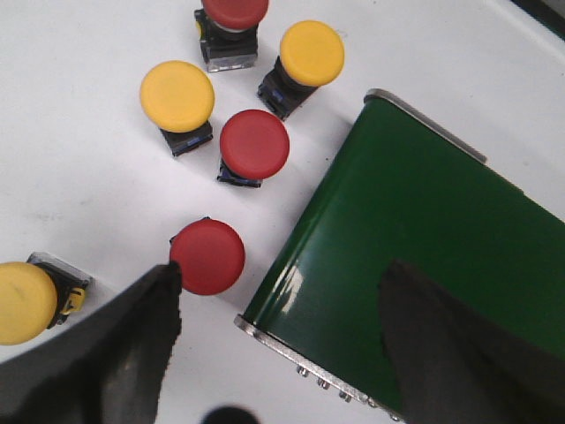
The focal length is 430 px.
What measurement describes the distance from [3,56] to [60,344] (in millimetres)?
275

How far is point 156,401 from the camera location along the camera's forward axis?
102mm

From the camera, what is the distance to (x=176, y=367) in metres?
0.283

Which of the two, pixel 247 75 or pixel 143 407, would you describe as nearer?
pixel 143 407

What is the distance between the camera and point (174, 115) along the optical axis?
0.741ft

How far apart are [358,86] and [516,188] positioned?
0.432 feet

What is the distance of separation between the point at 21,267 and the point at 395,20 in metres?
0.305

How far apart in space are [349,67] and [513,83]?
14.3cm

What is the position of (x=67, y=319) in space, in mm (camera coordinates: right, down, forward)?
(-135, 79, 273)

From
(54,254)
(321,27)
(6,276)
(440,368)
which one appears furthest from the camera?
(54,254)

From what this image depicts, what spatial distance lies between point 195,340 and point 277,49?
0.700 feet

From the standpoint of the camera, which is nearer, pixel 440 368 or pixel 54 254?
pixel 440 368

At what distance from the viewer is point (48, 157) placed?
281 millimetres

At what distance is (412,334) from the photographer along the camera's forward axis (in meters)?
0.098

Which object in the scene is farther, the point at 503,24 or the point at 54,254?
the point at 503,24

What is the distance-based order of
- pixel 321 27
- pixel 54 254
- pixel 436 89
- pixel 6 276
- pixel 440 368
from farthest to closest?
pixel 436 89
pixel 54 254
pixel 321 27
pixel 6 276
pixel 440 368

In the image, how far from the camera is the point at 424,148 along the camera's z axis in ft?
0.849

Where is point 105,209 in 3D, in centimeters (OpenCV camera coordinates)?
(-11.6, 1.1, 28.5)

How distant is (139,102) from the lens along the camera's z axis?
29.7 centimetres

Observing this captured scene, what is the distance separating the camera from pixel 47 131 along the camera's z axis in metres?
0.282

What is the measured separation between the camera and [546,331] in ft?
0.864

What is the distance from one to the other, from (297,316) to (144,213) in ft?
0.416

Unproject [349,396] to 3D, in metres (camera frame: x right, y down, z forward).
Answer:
(0.036, 0.112, 0.239)
